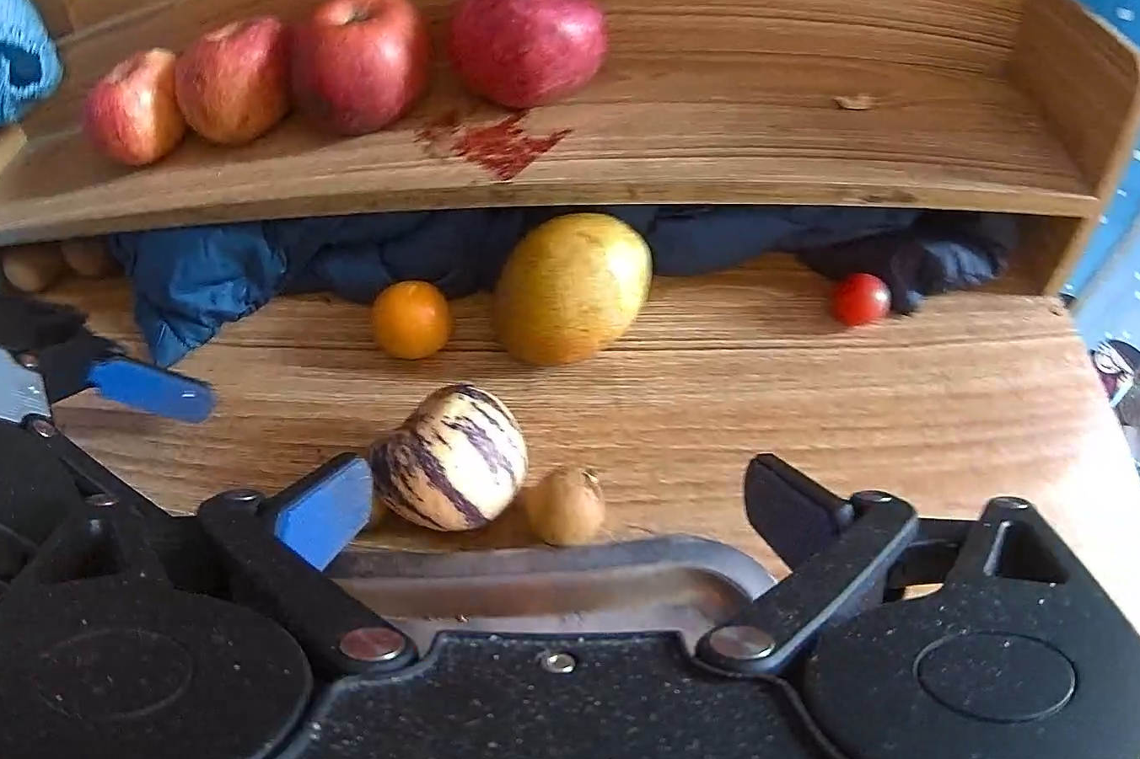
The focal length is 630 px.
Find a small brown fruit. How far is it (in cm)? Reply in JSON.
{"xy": [567, 510], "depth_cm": 19.5}
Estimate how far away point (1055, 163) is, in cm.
22.4
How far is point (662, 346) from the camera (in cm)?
26.3
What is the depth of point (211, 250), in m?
0.269
